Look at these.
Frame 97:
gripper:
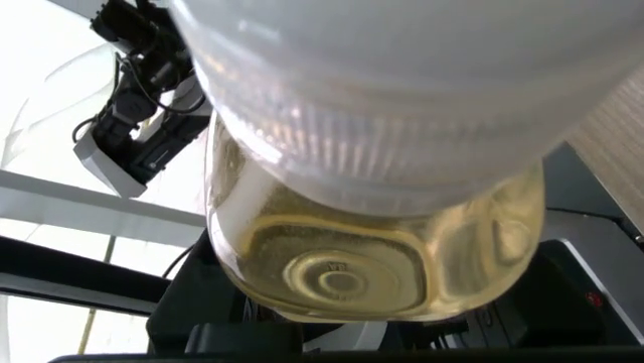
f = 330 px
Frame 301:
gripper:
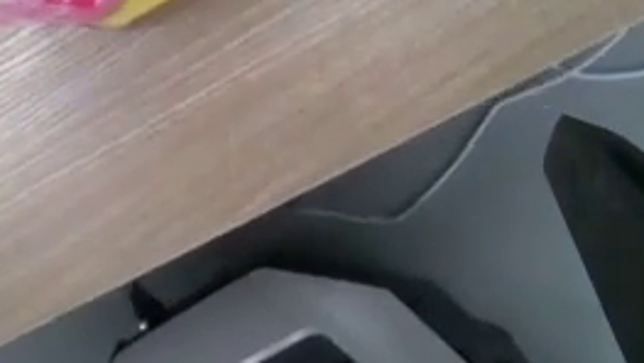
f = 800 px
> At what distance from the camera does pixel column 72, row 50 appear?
It's 39.5 cm away.
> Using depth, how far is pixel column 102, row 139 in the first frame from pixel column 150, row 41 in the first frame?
About 18.7 cm apart.
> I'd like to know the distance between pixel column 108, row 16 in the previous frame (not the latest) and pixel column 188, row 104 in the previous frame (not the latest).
I'd say 14.6 cm.
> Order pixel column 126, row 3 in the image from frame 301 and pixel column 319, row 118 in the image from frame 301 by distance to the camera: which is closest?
Pixel column 126, row 3 in the image from frame 301, I think.
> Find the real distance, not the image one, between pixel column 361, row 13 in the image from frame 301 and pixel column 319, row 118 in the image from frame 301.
They're about 5.2 cm apart.
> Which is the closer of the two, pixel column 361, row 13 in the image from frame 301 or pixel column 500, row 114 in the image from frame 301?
Pixel column 361, row 13 in the image from frame 301 is in front.
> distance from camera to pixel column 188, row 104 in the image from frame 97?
I'd say 50.9 cm.
